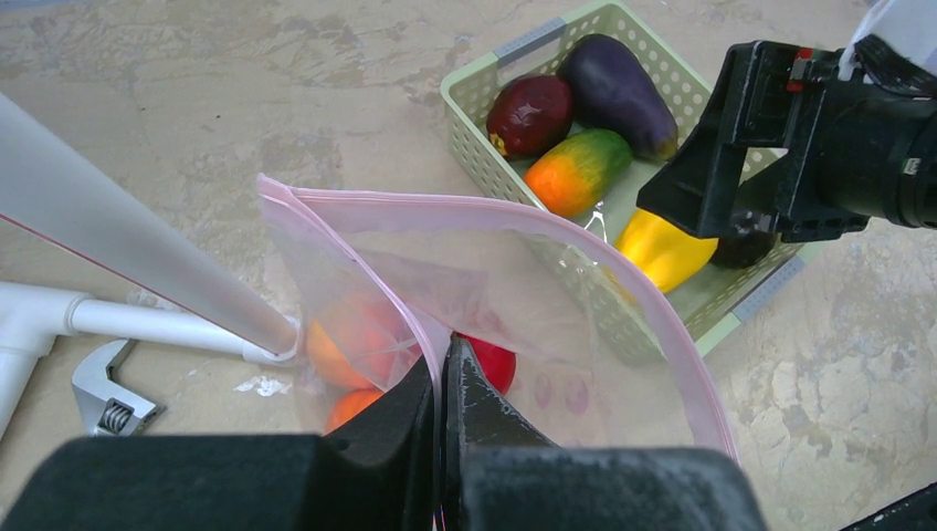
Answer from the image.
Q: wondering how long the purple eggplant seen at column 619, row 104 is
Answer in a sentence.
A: A ruler laid along the purple eggplant seen at column 619, row 104 would read about 12.9 cm.
